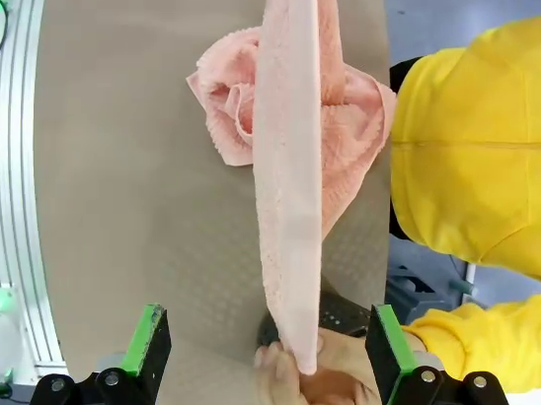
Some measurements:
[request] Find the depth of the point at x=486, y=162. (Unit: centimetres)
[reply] Roughly 43.2 centimetres.
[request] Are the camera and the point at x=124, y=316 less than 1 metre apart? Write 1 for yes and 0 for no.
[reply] 1
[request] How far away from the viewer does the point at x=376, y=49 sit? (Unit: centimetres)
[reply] Roughly 59.0 centimetres.
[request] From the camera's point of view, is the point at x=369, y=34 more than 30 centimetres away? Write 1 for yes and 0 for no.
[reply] 1
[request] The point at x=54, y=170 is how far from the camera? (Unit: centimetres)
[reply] Roughly 47.9 centimetres.
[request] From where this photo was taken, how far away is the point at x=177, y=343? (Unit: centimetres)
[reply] Roughly 55.6 centimetres.
